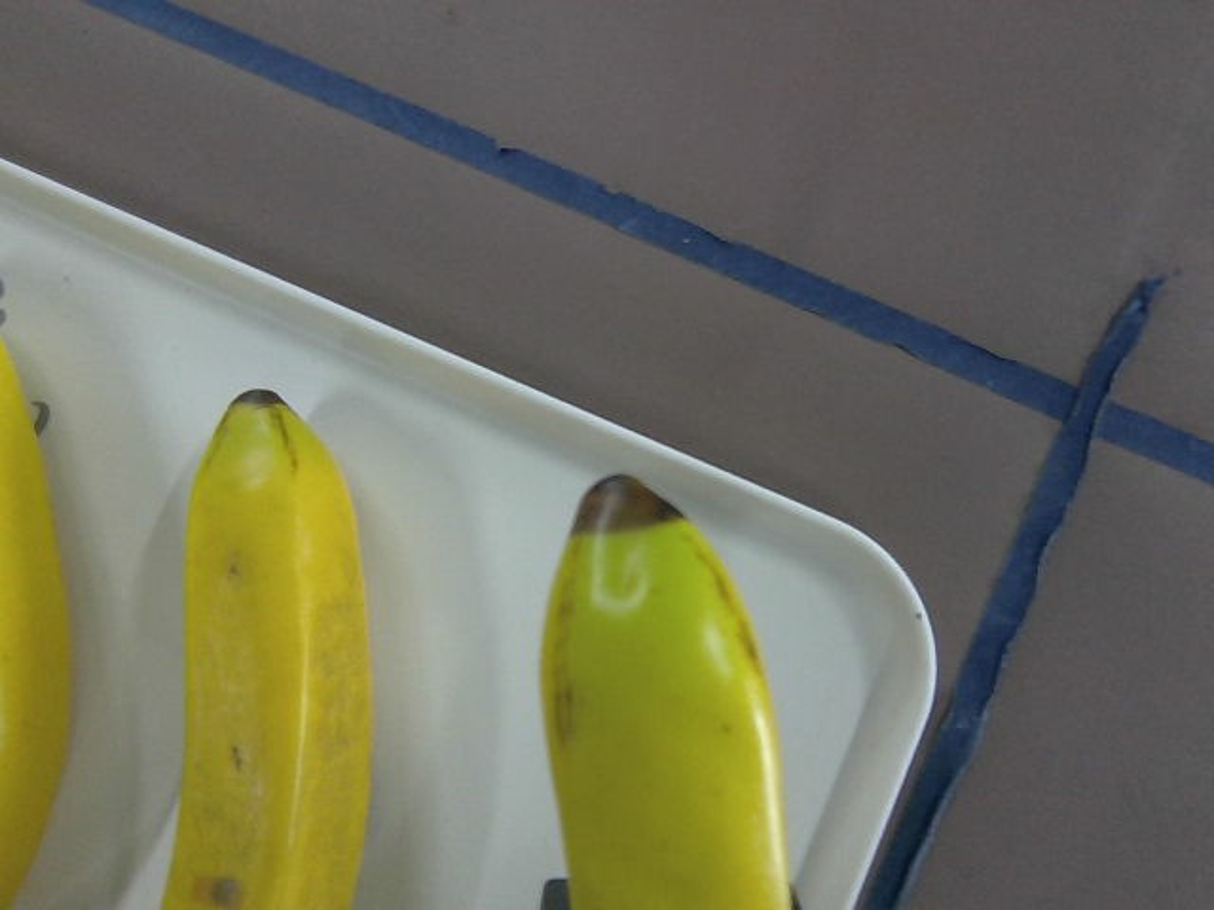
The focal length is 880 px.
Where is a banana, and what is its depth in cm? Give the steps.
Position in the image: (275, 778)
Opposite edges: (187, 648), (369, 659)
Span in the image = √((369 - 187)² + (659 - 648)²) = 182 px
Real span ≈ 3.8 cm
Distance from the camera = focal length × real span / span in the image = 880 × 3.8 / 182 = 18.4 cm
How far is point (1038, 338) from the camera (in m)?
0.222
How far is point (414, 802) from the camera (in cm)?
21.4
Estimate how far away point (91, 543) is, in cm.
22.9
